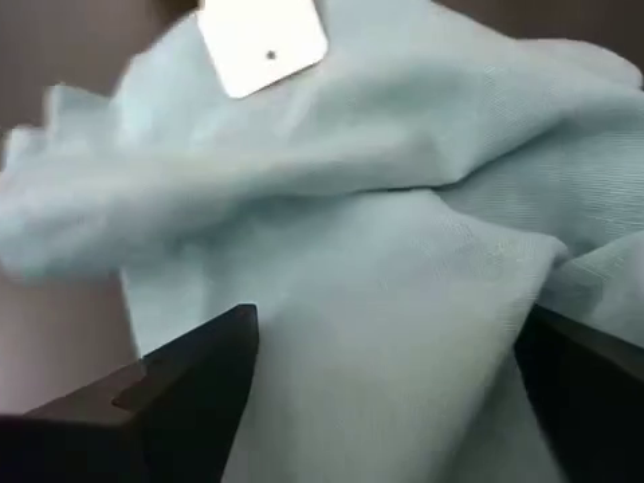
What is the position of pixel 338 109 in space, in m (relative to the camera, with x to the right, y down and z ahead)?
(0.005, -0.037, 0.120)

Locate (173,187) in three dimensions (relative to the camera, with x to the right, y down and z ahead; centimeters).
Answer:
(-4.0, -1.5, 12.1)

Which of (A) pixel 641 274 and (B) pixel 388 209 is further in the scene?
(B) pixel 388 209

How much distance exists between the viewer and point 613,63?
107 mm

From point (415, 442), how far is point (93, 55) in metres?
0.188

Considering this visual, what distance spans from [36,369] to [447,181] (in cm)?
14.2

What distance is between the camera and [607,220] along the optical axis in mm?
96

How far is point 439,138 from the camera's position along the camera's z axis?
112 mm

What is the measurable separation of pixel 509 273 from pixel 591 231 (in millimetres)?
24

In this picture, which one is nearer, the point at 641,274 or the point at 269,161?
the point at 641,274

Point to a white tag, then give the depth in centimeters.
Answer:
[264, 47], 14.5 centimeters

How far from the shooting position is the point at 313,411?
102mm

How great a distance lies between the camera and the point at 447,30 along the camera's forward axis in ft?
0.379

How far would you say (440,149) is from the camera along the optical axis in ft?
0.366

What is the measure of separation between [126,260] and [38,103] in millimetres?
99

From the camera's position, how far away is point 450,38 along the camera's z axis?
11.3 centimetres

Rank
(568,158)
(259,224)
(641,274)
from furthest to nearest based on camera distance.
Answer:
(259,224), (568,158), (641,274)

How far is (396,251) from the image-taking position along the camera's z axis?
0.106 meters
